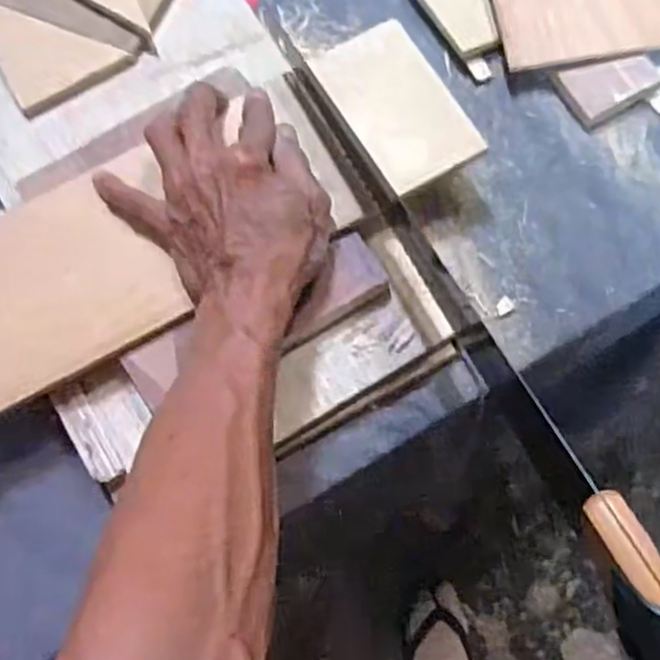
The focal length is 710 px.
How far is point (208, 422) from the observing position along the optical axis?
12.79 inches

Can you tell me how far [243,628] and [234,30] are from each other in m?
0.421

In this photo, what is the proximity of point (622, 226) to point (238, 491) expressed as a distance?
328mm

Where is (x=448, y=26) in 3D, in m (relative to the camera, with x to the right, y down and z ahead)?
(0.088, -0.221, 0.521)

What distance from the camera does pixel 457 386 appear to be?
1.520ft

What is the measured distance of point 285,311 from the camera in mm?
391

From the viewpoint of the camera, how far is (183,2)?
1.783 ft

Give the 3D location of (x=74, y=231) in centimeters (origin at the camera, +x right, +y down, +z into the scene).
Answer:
(-15.4, -6.0, 47.3)

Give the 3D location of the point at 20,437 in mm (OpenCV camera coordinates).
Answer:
(-202, 73, 511)

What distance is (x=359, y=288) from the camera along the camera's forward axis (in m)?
0.446

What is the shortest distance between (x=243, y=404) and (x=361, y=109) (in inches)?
9.20

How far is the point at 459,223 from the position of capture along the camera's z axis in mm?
493

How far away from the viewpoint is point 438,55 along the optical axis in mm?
535

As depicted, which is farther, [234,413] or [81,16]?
[81,16]

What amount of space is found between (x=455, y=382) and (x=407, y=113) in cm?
17.9

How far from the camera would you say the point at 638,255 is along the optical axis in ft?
1.536

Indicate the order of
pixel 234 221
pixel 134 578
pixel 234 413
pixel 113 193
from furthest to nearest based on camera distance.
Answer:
1. pixel 113 193
2. pixel 234 221
3. pixel 234 413
4. pixel 134 578

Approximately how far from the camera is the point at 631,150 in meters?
0.488

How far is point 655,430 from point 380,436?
2.771 feet

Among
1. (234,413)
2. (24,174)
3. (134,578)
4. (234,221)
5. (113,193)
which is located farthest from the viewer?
(24,174)

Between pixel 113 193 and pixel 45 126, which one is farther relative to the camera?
pixel 45 126

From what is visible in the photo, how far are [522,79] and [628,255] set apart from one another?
0.151 meters
